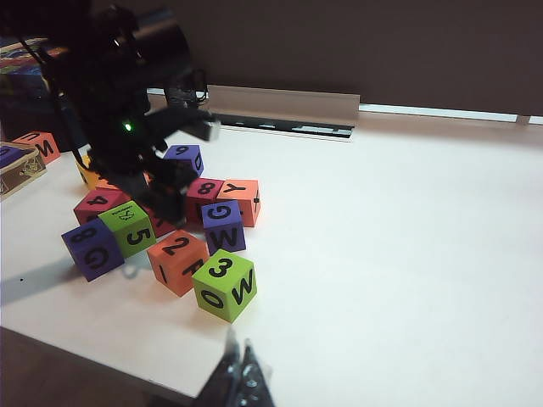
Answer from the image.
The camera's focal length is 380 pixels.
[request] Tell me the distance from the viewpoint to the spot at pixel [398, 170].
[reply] Around 667 millimetres
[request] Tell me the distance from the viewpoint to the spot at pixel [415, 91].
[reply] Around 815 millimetres
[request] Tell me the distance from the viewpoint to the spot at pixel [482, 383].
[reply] Around 359 millimetres
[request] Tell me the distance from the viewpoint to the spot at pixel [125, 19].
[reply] Around 327 millimetres
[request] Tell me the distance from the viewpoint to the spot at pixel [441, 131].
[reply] Around 775 millimetres
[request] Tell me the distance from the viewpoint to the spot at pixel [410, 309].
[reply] Around 431 millimetres
